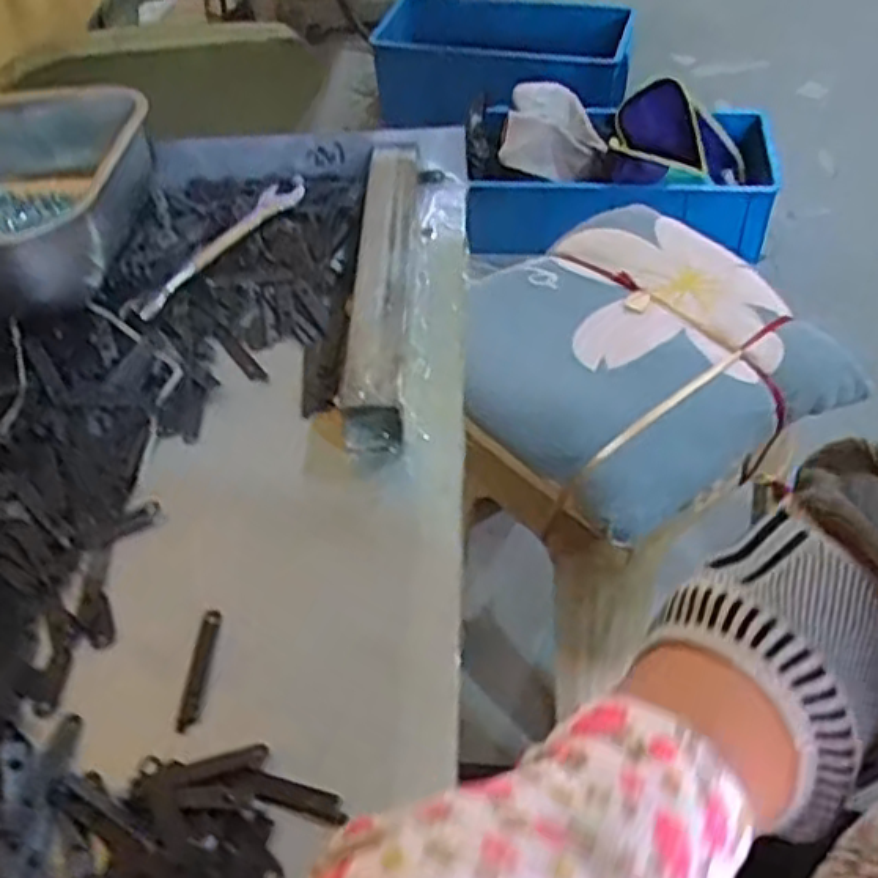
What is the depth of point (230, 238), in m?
0.562
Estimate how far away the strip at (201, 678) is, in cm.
37.6
